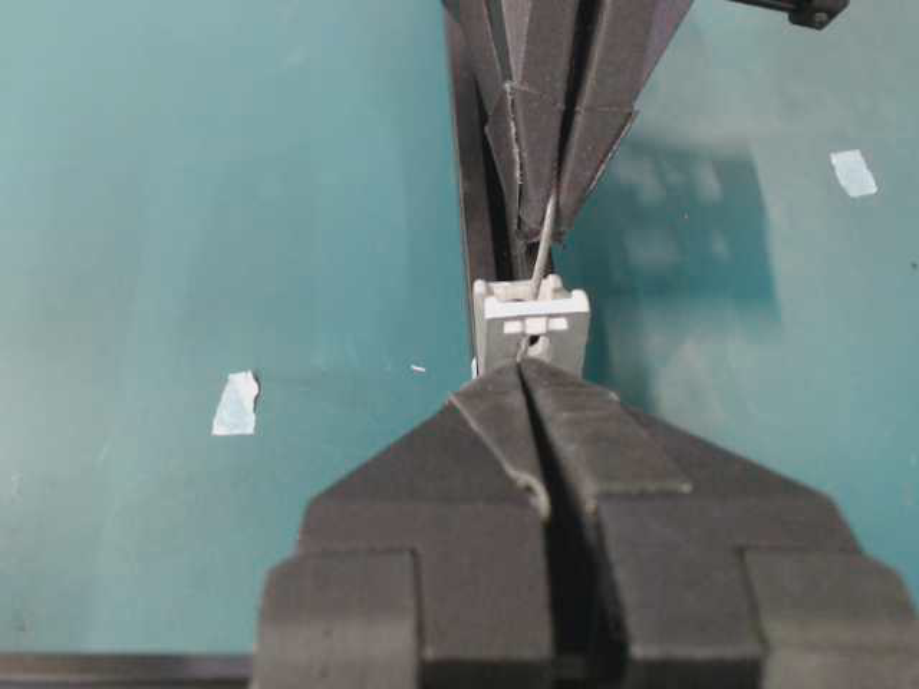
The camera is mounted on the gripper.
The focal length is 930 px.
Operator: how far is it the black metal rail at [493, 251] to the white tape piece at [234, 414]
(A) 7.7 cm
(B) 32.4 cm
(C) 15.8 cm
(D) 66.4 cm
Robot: A
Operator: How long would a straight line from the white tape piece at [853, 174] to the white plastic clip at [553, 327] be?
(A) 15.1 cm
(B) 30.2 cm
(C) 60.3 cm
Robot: A
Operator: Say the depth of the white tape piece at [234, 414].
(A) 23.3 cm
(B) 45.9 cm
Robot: A
